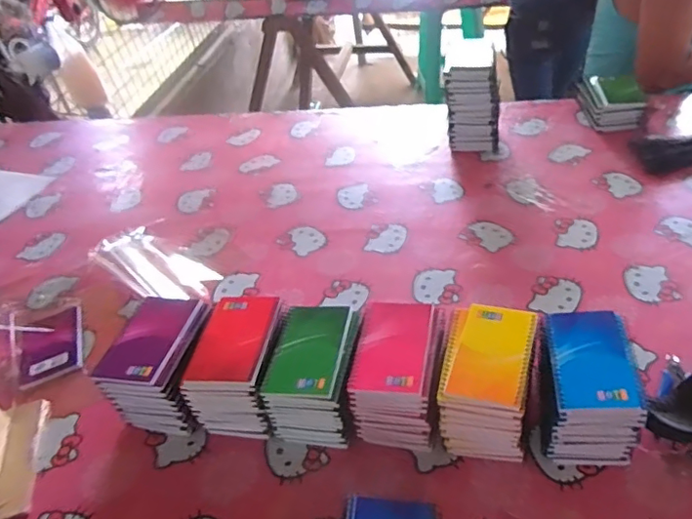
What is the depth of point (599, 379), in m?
0.585
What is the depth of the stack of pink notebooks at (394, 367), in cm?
66.8
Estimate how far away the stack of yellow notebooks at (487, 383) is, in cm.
64.3
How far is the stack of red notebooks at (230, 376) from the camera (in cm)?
68.7
